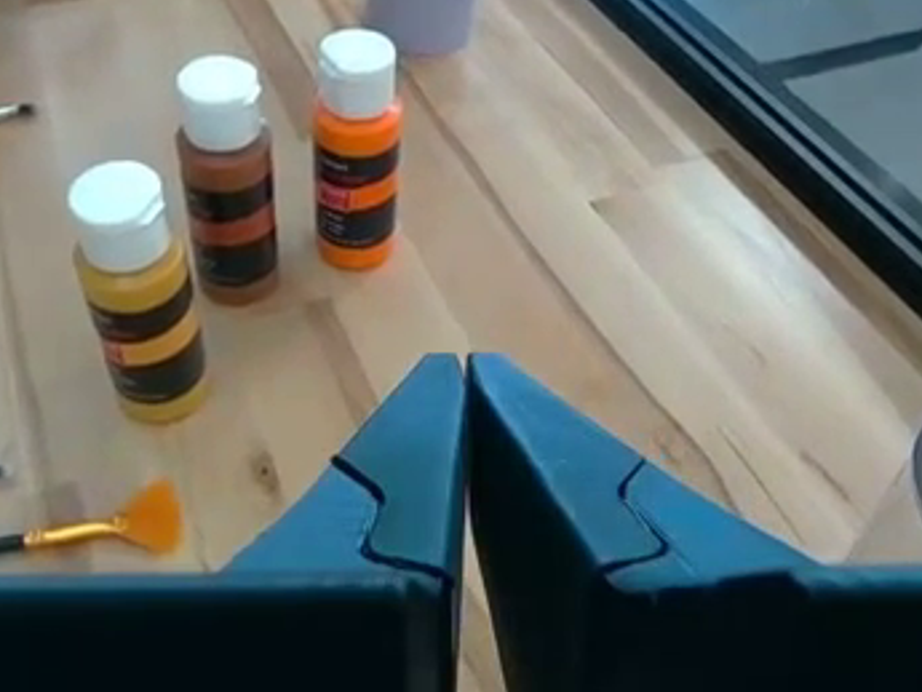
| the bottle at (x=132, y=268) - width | 3.1 centimetres |
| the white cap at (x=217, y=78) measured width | 2.5 centimetres |
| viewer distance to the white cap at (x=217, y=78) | 29.0 centimetres |
